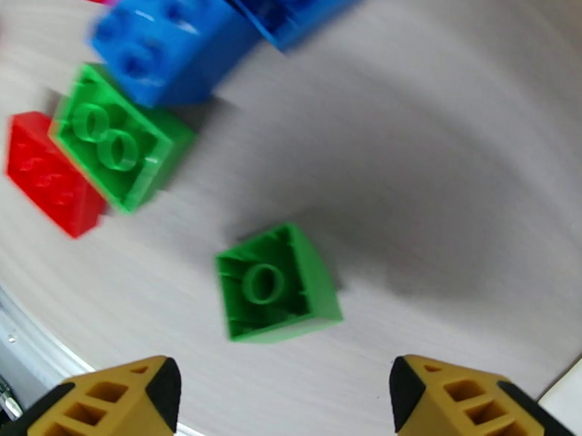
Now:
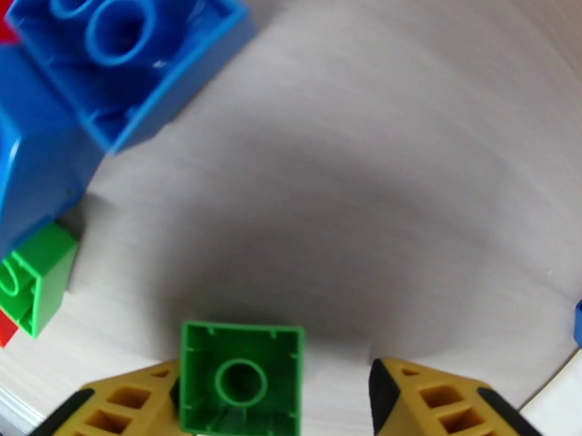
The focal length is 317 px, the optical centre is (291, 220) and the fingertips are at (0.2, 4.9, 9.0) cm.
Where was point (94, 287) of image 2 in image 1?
[195, 182]
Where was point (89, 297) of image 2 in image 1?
[185, 192]
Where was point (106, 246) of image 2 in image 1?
[219, 144]
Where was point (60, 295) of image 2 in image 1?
[155, 188]
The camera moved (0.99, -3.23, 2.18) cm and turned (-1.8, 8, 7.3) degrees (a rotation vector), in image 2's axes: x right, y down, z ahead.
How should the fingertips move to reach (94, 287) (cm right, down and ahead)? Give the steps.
Same point in image 1: (195, 182)
Lens distortion: too large to triangulate
Depth: about 8.2 cm
Right of the camera: about -6.1 cm
Down from the camera: about 2.1 cm
Offset = (right, down, depth) - fingertips = (-6.1, 2.1, 8.2) - (0.2, 4.9, 9.0) = (-6.3, -2.8, -0.8) cm
Would closing now pinch that exact spot? no
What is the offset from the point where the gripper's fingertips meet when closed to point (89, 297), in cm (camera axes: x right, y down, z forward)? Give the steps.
Same point in image 1: (185, 192)
Lens distortion: too large to triangulate
Depth: about 8.3 cm
Right of the camera: about -6.5 cm
Down from the camera: about 2.5 cm
Offset = (right, down, depth) - fingertips = (-6.5, 2.5, 8.3) - (0.2, 4.9, 9.0) = (-6.7, -2.4, -0.7) cm
Would closing now pinch that exact spot? no
